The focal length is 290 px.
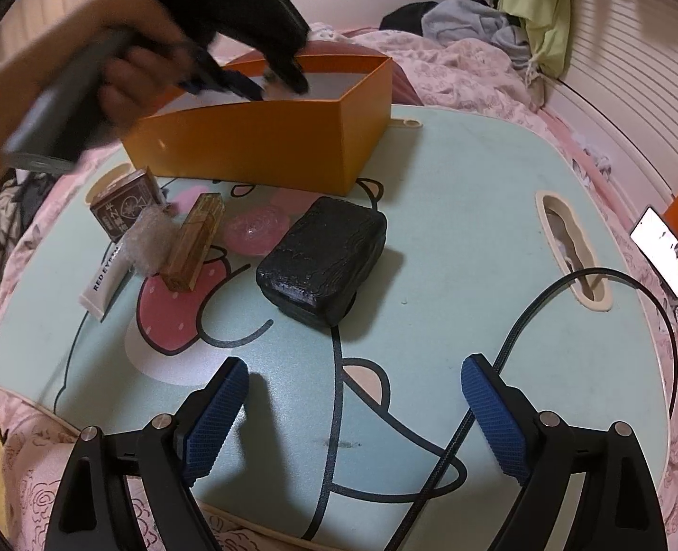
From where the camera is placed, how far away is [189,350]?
5.08 inches

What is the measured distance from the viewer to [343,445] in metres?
0.099

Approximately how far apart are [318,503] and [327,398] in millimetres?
45

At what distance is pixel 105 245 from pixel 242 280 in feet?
0.511

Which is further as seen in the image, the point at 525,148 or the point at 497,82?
the point at 497,82

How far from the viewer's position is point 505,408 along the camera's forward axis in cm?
7.1

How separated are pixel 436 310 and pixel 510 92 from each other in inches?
28.43

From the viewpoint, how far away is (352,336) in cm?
12.7

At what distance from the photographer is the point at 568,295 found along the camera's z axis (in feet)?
0.408

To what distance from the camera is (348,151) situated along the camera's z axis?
16.5 cm

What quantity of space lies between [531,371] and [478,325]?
1.35 inches

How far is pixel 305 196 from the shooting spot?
18.8cm

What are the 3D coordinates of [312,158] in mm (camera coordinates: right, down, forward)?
(-17, -71, 168)

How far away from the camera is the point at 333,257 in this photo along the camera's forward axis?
121 mm

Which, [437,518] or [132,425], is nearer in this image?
[437,518]

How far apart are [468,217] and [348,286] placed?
96 millimetres

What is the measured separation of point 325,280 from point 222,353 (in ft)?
0.205

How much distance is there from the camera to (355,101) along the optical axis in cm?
15.2

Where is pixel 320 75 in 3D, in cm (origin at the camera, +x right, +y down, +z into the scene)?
(-2.0, -19.2, 23.2)

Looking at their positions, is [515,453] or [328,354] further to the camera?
[328,354]

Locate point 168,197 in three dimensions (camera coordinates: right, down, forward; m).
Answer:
(-0.146, -0.067, 0.213)

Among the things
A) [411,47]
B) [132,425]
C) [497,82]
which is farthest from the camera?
[411,47]

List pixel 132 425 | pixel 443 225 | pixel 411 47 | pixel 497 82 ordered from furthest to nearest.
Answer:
pixel 411 47 > pixel 497 82 > pixel 443 225 > pixel 132 425
